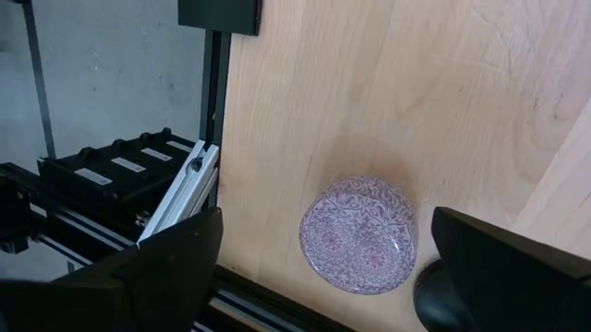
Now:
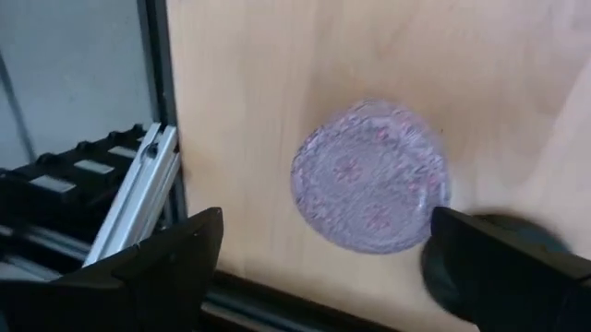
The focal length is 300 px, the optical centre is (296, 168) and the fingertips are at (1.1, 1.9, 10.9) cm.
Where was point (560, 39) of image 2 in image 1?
[540, 127]
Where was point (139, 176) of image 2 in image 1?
[183, 184]
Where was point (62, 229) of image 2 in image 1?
[95, 217]
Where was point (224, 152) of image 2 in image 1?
[258, 173]
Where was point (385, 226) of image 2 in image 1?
[379, 265]
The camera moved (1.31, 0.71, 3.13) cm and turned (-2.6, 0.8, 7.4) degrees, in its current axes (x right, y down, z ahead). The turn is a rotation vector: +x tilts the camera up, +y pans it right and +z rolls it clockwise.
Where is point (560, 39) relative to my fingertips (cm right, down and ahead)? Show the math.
In image 1: (540, 127)
Lens distortion: small
Without the rotation = (540, 127) rotated by (2.6, -0.8, -7.4) degrees = (527, 83)
Disparity in y = 83 − 39 = 44 px
Pixels from centre = 83 − 168 = -85 px
Depth = (focal length × move down − pixels from centre × move ahead) ÷ disparity = (300 × 0.71 − (-85) × 3.13) ÷ 44 = (213 − (-266.05)) ÷ 44 = 479.05 ÷ 44 = 10.9 cm
Right of the camera ≈ 9.7 cm
Down from the camera ≈ -4.8 cm
Offset = (right, down, depth) − fingertips = (9.7, -4.8, 10.9) − (1.1, 1.9, 10.9) = (8.6, -6.7, 0.0) cm
Would the fingertips close on that exact spot? no
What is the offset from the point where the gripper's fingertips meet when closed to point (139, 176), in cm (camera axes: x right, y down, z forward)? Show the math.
In image 1: (183, 184)
Lens distortion: small
Without the rotation = (183, 184) rotated by (2.6, -0.8, -7.4) degrees = (181, 185)
Disparity in x = 181 − 139 = 42 px
Pixels from centre = 181 − 296 = -115 px
Depth = (focal length × move right − pixels from centre × move ahead) ÷ disparity = (300 × 1.31 − (-115) × 3.13) ÷ 42 = (393 − (-359.95)) ÷ 42 = 752.95 ÷ 42 = 17.9 cm
Right of the camera = (x − centre x) × depth ÷ focal length = (139 − 296) × 17.9 ÷ 300 = -9.4 cm
Down from the camera = (y − centre y) × depth ÷ focal length = (176 − 168) × 17.9 ÷ 300 = 0.5 cm
Offset = (right, down, depth) − fingertips = (-9.4, 0.5, 17.9) − (1.1, 1.9, 10.9) = (-10.5, -1.4, 7.0) cm
Would the fingertips close on that exact spot? no
